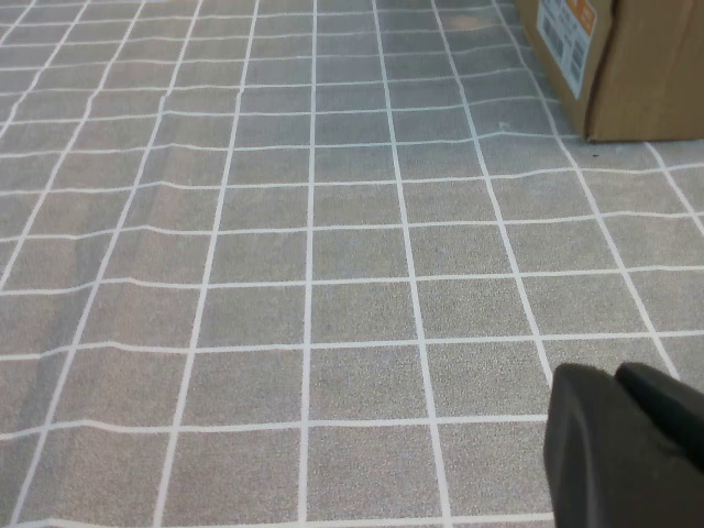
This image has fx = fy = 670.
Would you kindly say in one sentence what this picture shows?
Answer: It shows a grey surface with a white grid pattern, with part of a cardboard box at the top right and a dark gripper at the bottom right.
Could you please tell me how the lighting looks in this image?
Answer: Fairly even and soft.
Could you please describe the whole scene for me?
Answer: A grey surface covered with a grid of white lines fills most of the view. Part of a brown cardboard box with a white and orange label stands at the top right. Dark gripper parts are visible at the bottom right corner.
Give me the direct distance from the box at column 633, row 66 to point column 524, row 84. Give it in metres.
Answer: 0.097 metres
